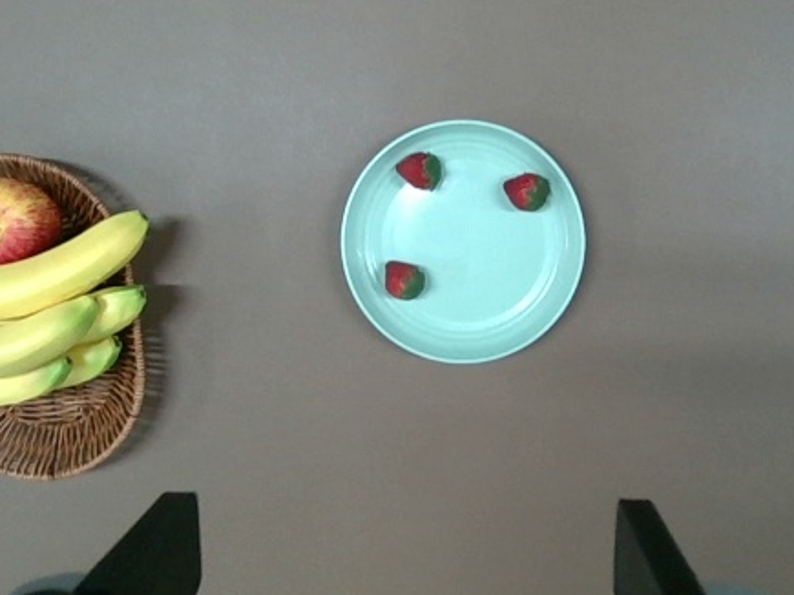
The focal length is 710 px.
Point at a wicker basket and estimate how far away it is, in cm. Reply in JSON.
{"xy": [52, 437], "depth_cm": 63.0}
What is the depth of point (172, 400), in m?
0.633
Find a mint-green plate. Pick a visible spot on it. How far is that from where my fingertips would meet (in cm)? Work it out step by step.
Where the fingertips would meet: pixel (408, 540), depth ≈ 16.4 cm
Mint-green plate: pixel (502, 265), depth ≈ 59.9 cm
Ahead = object depth - fingertip depth = 59.9 - 16.4 = 43.5 cm
Right of the fingertips ≈ 5.2 cm
Down from the fingertips ≈ -6.8 cm
Distance = √(ahead² + right² + down²) = √(43.5² + 5.2² + (-6.8)²) = 44.3 cm
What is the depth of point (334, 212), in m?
0.605
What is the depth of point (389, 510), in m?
0.637
